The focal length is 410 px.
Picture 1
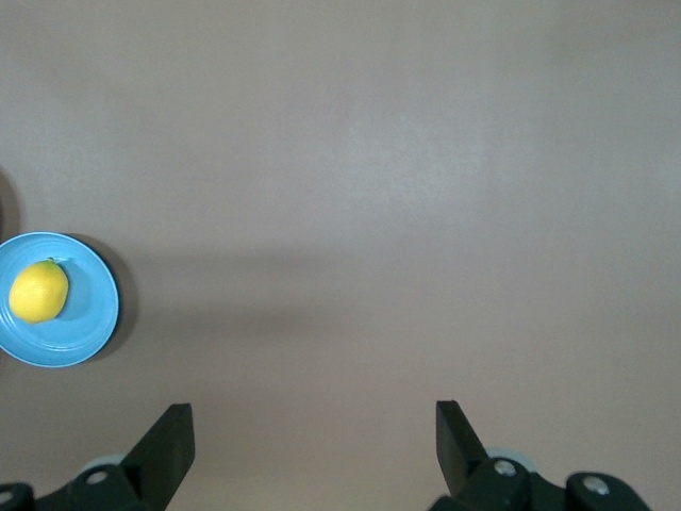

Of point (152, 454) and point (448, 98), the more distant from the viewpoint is point (448, 98).
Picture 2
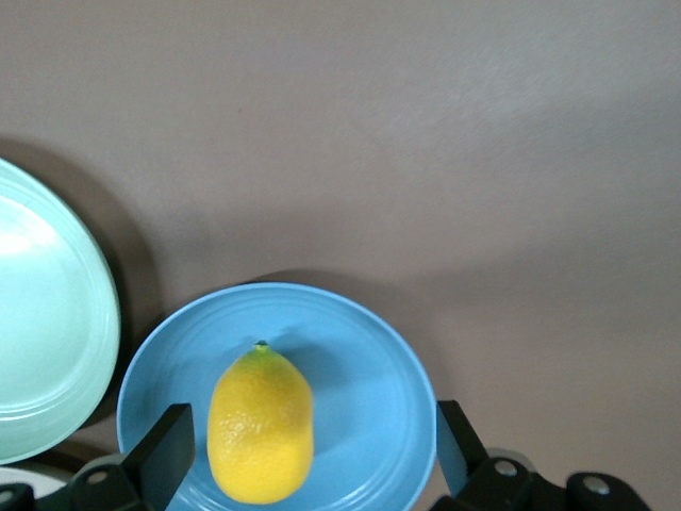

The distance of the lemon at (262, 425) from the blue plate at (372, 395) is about 3.2 inches.
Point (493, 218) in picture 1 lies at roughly 23.7 inches from the camera.
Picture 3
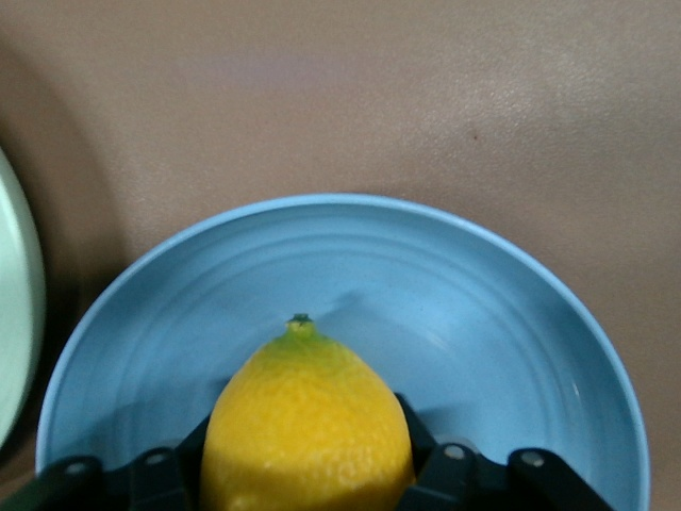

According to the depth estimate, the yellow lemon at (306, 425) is 3.8 inches from the camera.
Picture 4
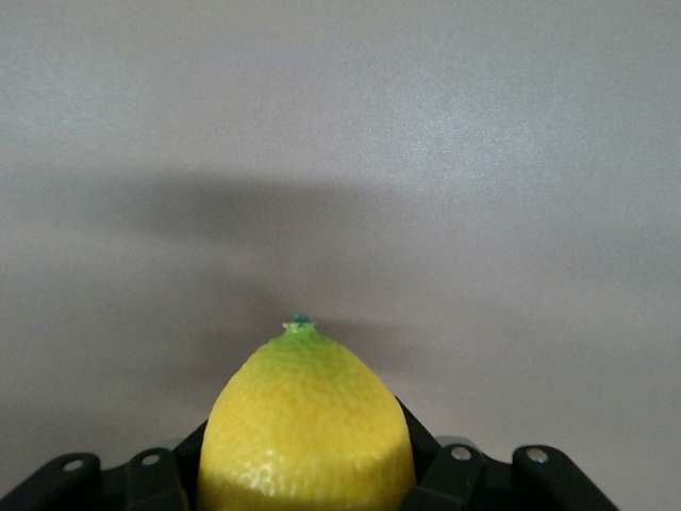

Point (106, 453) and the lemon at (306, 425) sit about 8.9 inches from each other.
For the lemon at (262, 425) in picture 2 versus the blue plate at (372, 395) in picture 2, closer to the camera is the lemon.
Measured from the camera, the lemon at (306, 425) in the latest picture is 3.8 inches away.
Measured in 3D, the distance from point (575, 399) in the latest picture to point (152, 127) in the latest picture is 11.0 inches.
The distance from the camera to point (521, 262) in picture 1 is 24.1 inches.
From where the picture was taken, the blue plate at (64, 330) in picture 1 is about 23.7 inches away.
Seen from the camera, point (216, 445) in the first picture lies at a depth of 25.1 inches.
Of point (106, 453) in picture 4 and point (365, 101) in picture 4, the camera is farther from point (106, 453) in picture 4.
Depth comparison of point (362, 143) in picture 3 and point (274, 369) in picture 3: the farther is point (362, 143) in picture 3.
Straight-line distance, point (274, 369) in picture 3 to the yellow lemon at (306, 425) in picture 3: 0.7 inches.
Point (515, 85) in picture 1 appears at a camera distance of 22.9 inches.
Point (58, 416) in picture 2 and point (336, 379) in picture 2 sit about 7.0 inches from each other.
